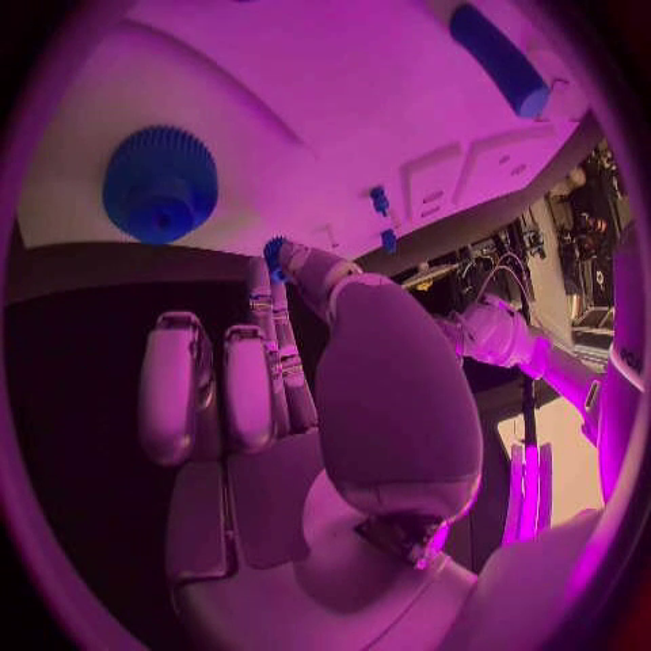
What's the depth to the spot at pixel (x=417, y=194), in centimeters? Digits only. 14.7
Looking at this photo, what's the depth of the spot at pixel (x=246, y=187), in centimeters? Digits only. 9.6
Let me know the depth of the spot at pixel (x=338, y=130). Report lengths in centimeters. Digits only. 7.7
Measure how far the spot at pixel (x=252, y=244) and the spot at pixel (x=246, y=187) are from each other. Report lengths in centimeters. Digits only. 7.0
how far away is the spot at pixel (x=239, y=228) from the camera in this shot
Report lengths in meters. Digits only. 0.132
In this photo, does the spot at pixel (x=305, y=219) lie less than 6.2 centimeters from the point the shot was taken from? no
